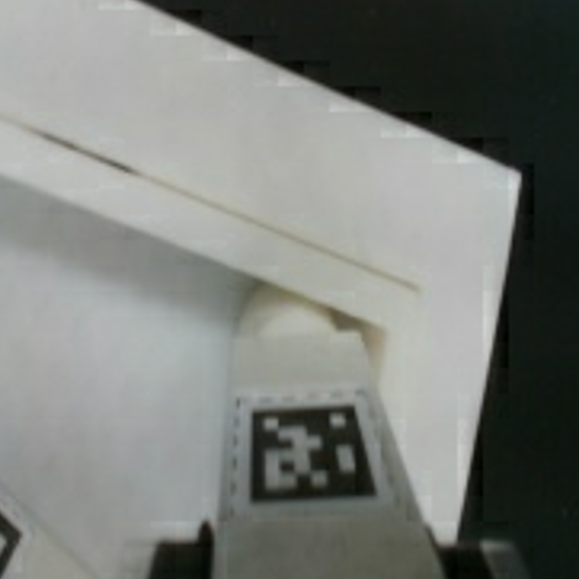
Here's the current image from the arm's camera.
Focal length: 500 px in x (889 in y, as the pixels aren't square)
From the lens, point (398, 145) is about 12.0 centimetres away.
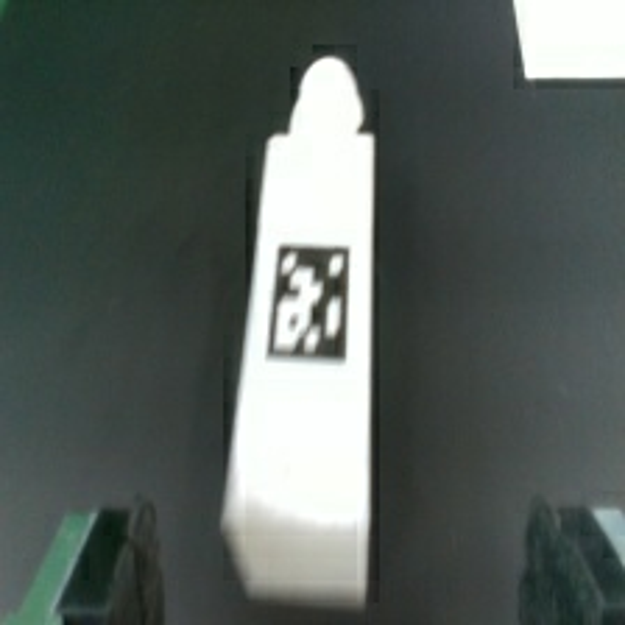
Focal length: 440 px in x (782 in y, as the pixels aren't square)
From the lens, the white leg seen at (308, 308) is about 10.9 centimetres away.
